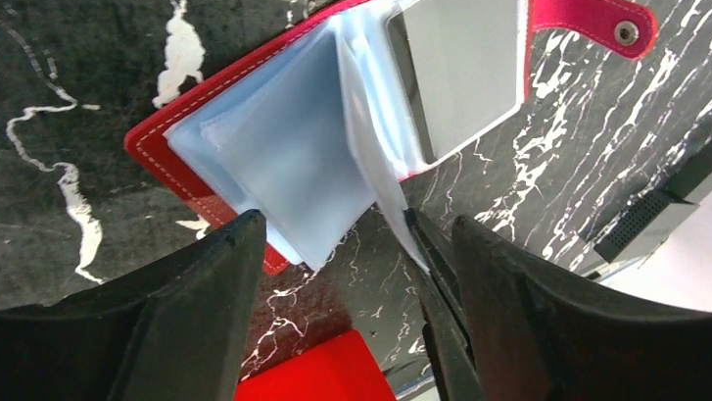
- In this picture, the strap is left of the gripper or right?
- right
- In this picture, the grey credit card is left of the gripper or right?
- right
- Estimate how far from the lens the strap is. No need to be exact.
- 17 cm
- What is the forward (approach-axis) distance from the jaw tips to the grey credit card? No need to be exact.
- 6 cm
